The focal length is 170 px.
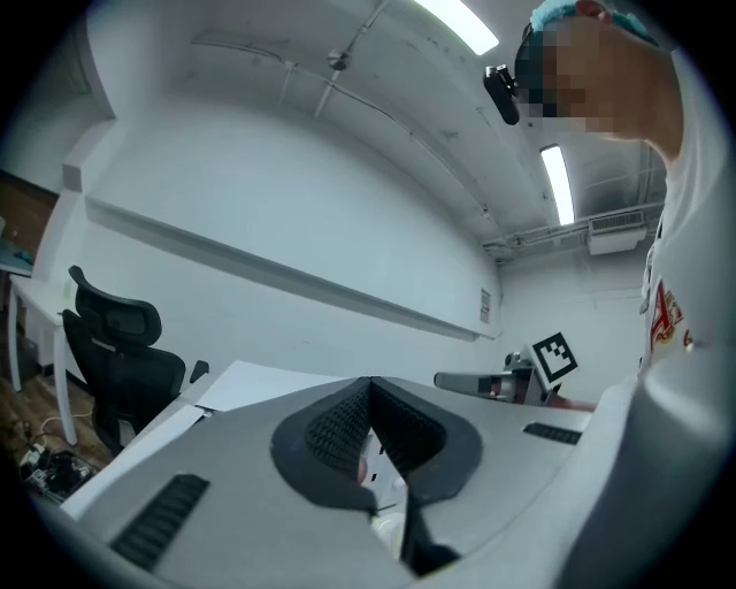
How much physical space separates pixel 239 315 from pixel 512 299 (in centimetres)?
394.6

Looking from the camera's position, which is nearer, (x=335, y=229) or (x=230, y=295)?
(x=230, y=295)

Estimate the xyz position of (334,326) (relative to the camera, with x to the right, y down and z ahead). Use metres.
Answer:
(-0.286, 0.268, 1.400)

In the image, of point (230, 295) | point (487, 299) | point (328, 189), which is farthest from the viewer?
point (487, 299)

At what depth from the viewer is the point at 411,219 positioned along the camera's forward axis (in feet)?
5.841

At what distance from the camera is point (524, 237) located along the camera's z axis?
2.085 metres

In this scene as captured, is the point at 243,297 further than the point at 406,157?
No

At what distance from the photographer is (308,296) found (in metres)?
1.319

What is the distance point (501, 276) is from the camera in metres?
2.941

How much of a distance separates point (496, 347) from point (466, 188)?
2.922 meters

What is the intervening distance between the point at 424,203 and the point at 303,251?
1.619 metres

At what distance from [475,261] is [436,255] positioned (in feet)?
3.427

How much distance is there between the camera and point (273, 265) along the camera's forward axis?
109.2cm

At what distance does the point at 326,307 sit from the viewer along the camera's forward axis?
4.522ft

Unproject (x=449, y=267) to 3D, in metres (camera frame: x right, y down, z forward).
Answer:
(1.011, -0.332, 2.058)

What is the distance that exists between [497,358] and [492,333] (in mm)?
552

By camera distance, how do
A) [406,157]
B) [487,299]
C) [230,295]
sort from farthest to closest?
1. [487,299]
2. [406,157]
3. [230,295]

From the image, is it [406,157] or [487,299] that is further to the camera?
[487,299]

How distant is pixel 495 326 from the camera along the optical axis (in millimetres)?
2698

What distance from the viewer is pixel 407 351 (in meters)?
1.759

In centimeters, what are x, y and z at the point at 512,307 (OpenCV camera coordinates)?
(265.1, 25.9, 267.0)

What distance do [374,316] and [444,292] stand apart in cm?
94.4

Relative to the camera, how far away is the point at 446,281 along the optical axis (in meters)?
2.004
